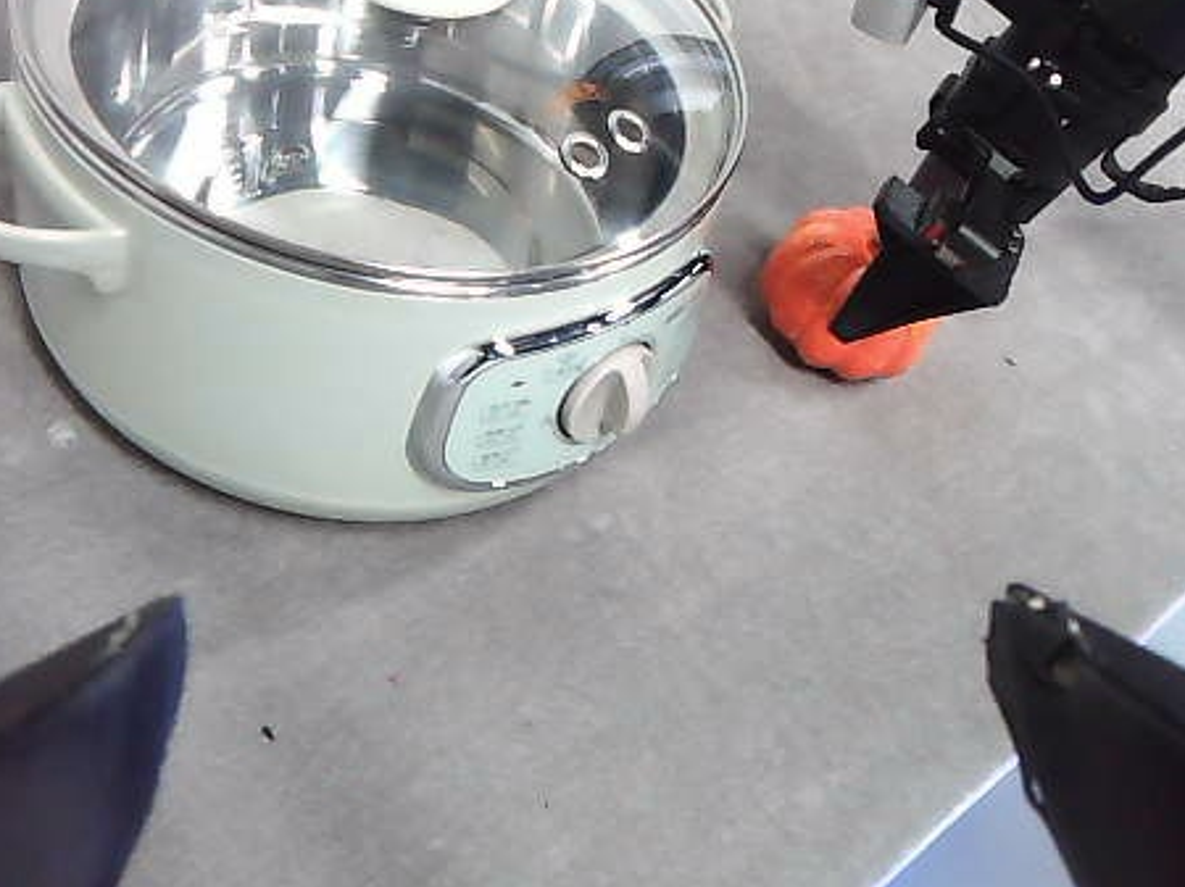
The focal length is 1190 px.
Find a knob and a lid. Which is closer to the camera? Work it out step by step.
Knob: pixel (606, 401), depth ≈ 38.6 cm
Lid: pixel (464, 111), depth ≈ 50.5 cm
Comparison: 38.6 < 50.5
Answer: knob
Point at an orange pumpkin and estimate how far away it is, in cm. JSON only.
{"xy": [828, 248], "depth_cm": 51.9}
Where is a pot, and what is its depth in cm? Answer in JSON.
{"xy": [372, 130], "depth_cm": 51.0}
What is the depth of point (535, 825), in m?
0.381
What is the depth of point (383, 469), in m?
0.383
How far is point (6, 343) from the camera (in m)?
0.449
